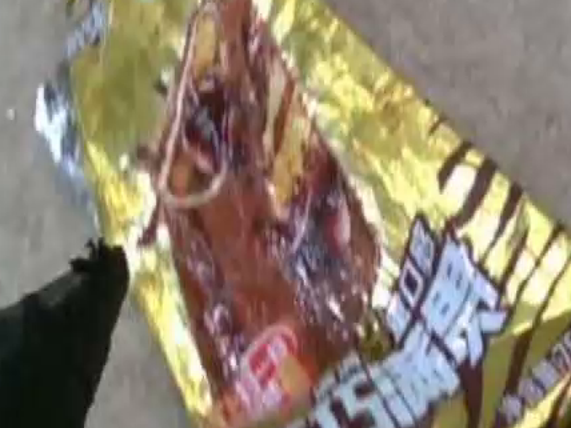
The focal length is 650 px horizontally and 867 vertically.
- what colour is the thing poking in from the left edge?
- black
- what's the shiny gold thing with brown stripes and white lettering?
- a snack wrapper
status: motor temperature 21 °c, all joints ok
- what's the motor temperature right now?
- 21 °c
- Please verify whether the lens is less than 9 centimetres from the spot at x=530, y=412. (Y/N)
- N.
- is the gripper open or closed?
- can't tell for sure, since only one dark tip is in view at the left.
